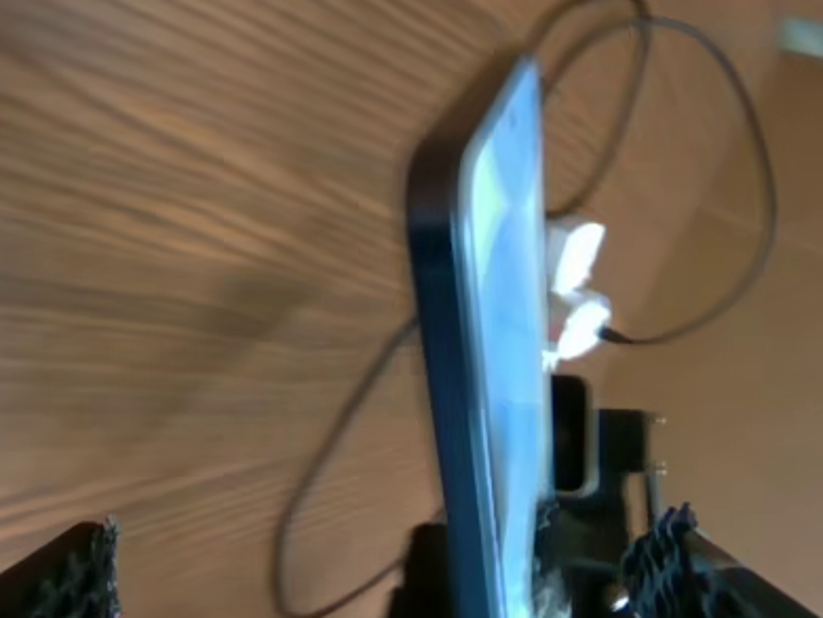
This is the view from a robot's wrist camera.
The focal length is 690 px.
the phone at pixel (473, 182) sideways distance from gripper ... right: 0.5 in
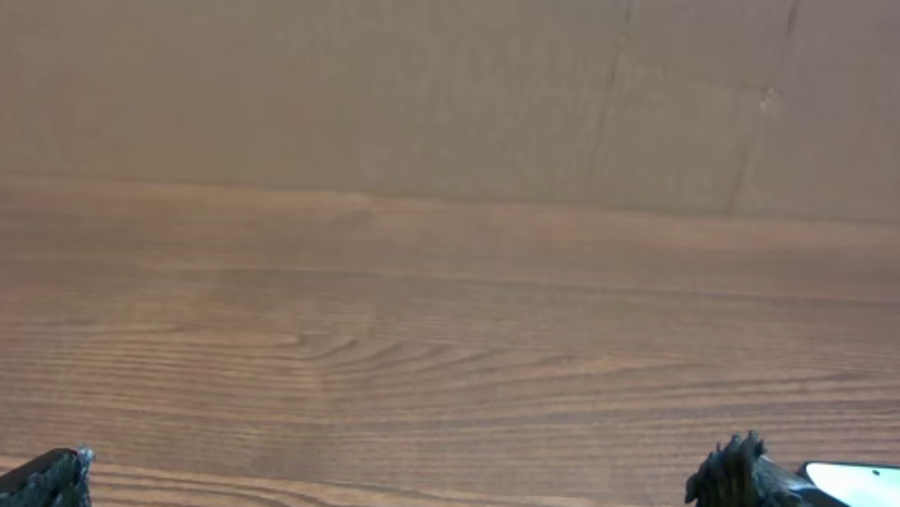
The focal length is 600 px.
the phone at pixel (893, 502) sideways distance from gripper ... right: 10.0 in
